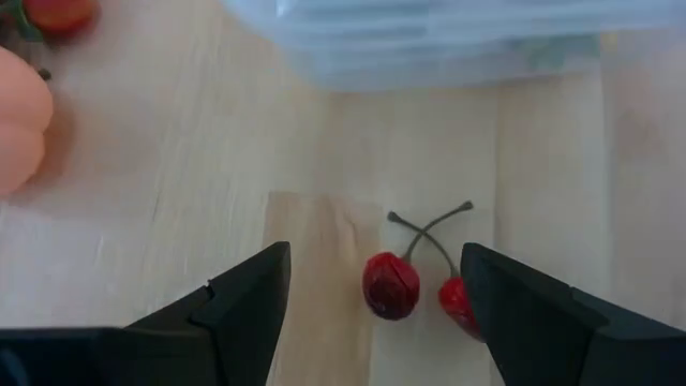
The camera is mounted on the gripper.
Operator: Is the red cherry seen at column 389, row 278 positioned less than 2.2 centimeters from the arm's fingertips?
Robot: yes
